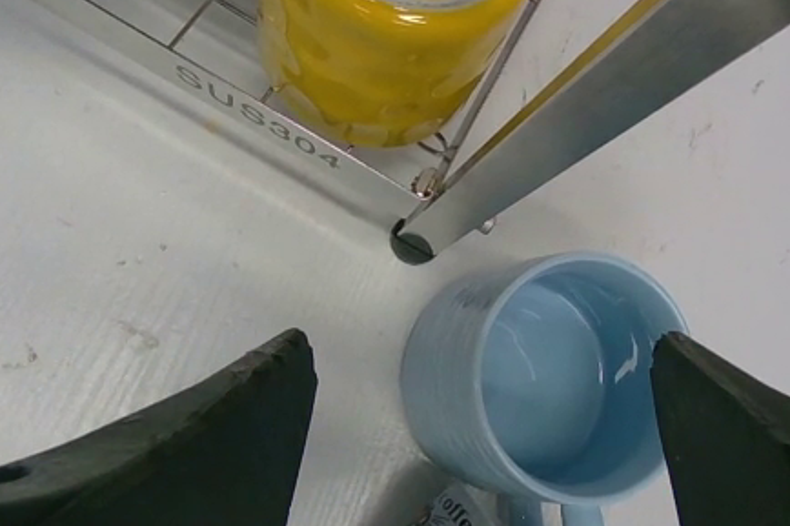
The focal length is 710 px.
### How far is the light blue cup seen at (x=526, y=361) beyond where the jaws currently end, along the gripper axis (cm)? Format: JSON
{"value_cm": 9.1}

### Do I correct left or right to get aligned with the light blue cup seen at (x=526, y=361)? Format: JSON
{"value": "right"}

